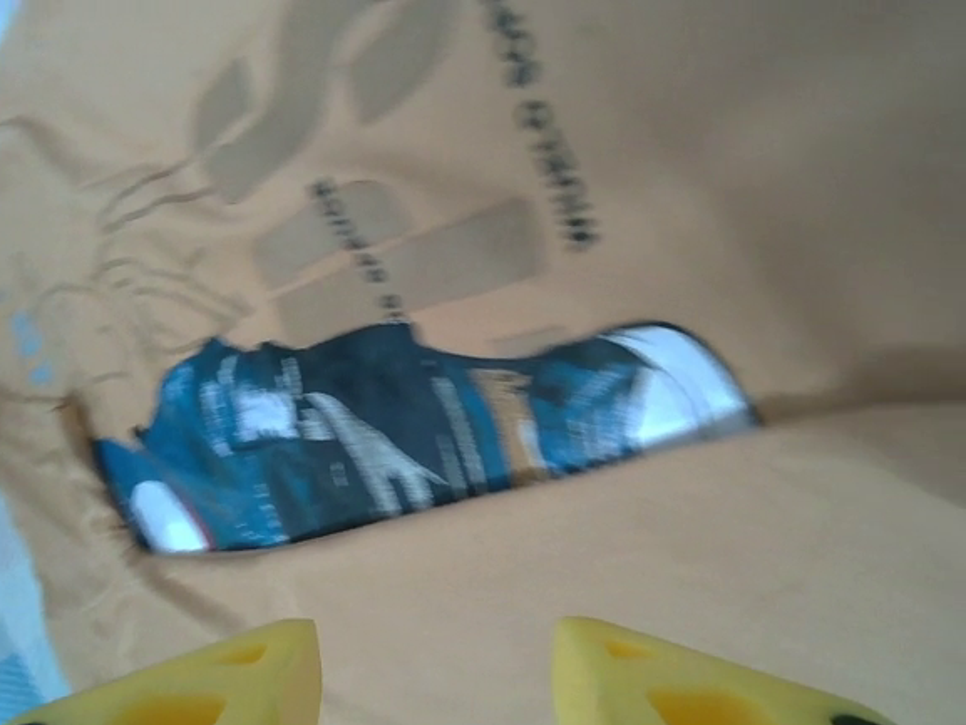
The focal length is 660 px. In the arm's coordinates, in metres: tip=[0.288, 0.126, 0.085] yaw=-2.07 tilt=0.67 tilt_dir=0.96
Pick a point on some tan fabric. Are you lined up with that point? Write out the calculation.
Tan fabric: at (734, 171)
Spot straight below the gripper: (638, 458)
Gap right in the picture ≈ 0.011 m
Gap up in the picture ≈ 0.061 m
Picture right, in the arm's axes = (cos(yaw), sin(yaw)) = (cos(-2.07), sin(-2.07)) = (-0.479, -0.878)
Picture up, in the arm's axes = (-sin(yaw), cos(yaw)) = (0.878, -0.479)
Move = gap right * picture right + gap up * picture up = 0.011 * (-0.479, -0.878) + 0.061 * (0.878, -0.479) = (0.048, -0.039) m
New position = tip + move = (0.288, 0.126) + (0.048, -0.039) = (0.336, 0.087) m
Length of the move = sqrt(0.048^2 + (-0.039)^2) = 0.062 m
Lined up (within 0.02 m)? 0.062 >= 0.02, so no
